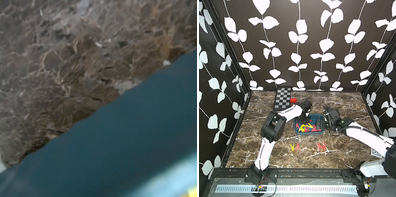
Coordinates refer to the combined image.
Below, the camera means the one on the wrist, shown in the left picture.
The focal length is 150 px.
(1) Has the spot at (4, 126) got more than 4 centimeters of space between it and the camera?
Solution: Yes.
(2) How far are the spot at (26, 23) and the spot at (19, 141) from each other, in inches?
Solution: I'd say 2.5 inches.
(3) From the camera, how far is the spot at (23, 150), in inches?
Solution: 3.5 inches or so.
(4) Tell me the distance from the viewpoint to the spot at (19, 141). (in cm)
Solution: 8.8 centimeters.
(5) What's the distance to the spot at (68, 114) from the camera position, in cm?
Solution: Roughly 8.7 centimeters.
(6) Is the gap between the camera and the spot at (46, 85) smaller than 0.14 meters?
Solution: Yes.
